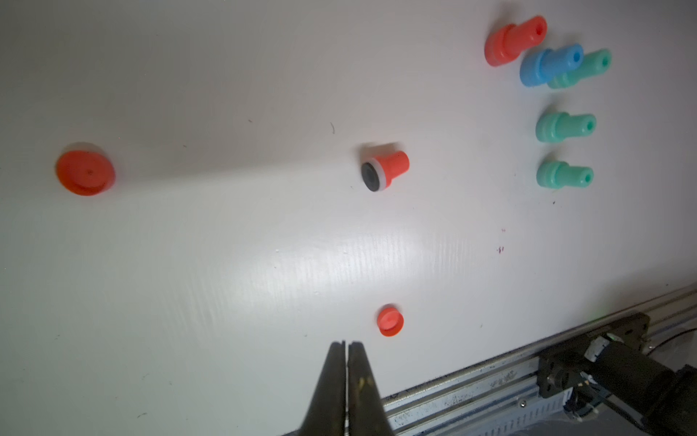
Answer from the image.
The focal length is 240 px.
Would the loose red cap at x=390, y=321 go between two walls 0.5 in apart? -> No.
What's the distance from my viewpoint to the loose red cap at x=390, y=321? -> 10 in.
